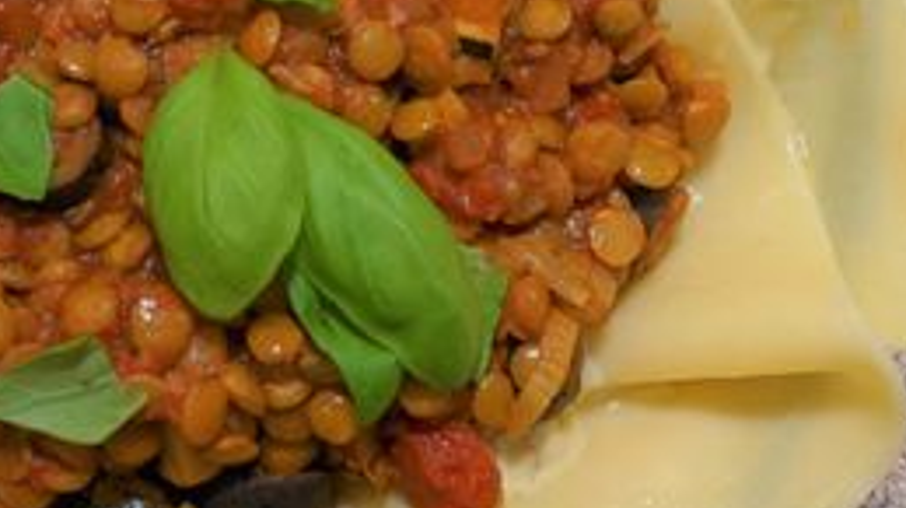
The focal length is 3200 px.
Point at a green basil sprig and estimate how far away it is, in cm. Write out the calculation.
Pixel: (316, 229)
Edge pixels: (155, 110), (484, 366)
Size in the image = √((484 − 155)² + (366 − 110)²) = 417 px
True size ≈ 6.7 cm
Depth = focal length × true size ÷ size in the image = 3200 × 6.7 ÷ 417 = 51.4 cm
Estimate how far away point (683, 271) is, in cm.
57.8
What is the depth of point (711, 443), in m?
0.579
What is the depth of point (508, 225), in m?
0.556
